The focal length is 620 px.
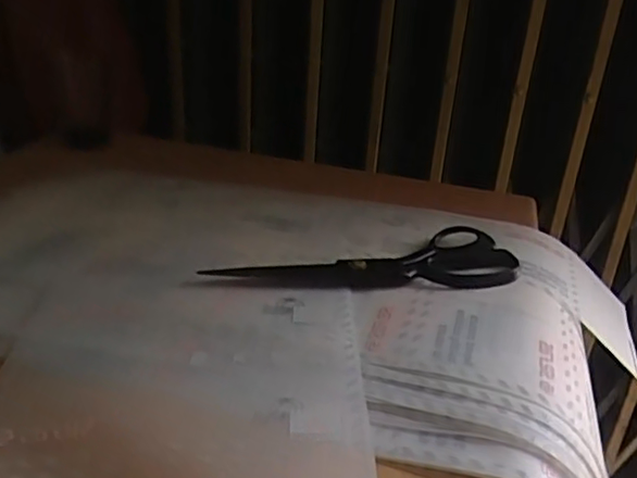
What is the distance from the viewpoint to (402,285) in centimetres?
47.2

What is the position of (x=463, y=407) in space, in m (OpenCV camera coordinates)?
(0.083, 0.097, 0.357)

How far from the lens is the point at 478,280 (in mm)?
475

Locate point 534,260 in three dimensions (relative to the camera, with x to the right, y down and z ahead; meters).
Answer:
(0.182, 0.018, 0.524)

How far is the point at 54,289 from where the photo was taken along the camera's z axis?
0.436 metres

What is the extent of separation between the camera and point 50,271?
1.491 feet

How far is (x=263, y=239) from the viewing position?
52.2 centimetres

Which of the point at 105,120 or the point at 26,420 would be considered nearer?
the point at 26,420

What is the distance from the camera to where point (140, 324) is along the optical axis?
1.329 ft

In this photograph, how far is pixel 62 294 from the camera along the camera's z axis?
0.431 meters

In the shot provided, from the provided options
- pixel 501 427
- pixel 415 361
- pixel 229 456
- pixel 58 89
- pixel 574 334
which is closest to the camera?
pixel 229 456

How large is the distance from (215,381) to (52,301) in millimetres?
145

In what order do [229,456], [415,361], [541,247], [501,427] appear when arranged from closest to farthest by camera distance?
[229,456] → [501,427] → [415,361] → [541,247]

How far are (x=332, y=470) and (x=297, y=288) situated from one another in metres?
0.175

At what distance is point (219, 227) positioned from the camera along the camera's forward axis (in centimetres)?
52.7

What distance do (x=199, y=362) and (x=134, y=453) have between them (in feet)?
0.252

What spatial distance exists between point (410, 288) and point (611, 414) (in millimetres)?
690

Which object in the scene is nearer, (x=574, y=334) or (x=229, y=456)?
(x=229, y=456)

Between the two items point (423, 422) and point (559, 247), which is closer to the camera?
point (423, 422)

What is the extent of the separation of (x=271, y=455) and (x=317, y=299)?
0.156 m

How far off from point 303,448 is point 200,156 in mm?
447

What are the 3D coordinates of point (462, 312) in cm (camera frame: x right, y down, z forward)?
(10.2, 5.2, 44.0)

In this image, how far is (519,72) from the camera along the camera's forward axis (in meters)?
0.832
